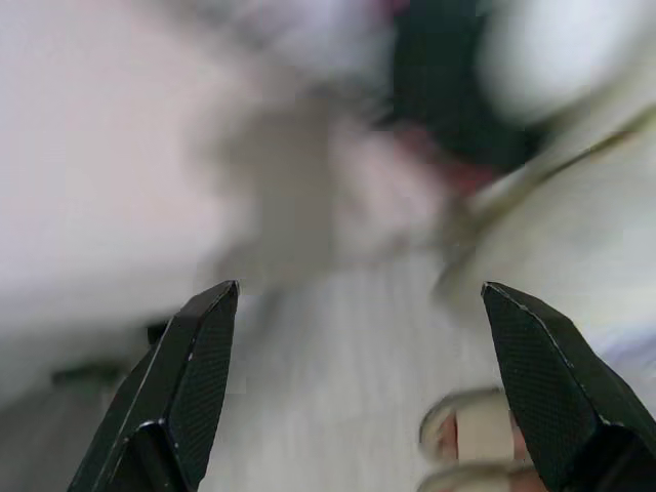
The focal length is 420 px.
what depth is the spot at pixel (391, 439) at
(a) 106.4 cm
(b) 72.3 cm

(b)

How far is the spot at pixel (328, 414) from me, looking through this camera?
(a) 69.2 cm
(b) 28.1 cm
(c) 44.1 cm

(a)

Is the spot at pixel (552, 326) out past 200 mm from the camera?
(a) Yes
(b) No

(b)

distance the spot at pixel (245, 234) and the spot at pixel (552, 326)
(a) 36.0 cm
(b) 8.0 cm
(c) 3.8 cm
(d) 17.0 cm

(d)

